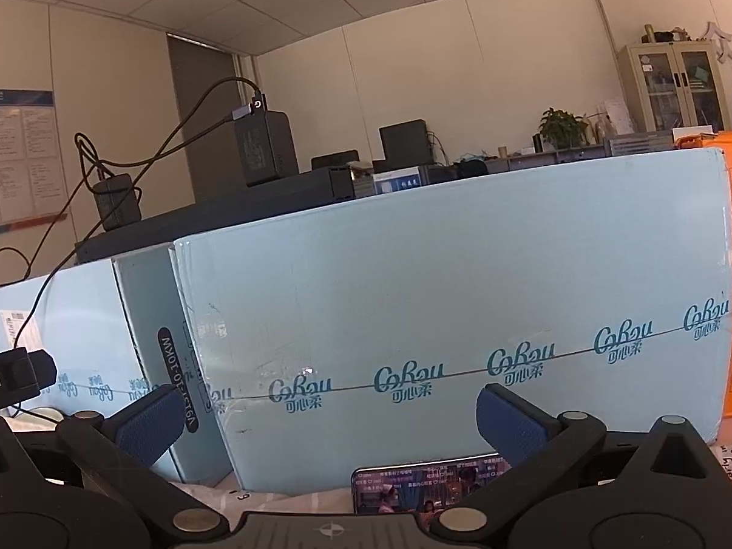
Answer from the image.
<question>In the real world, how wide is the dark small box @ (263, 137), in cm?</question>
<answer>5.2 cm</answer>
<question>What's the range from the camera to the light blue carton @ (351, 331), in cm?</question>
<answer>34.3 cm</answer>
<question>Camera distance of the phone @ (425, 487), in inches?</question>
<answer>13.3 in</answer>
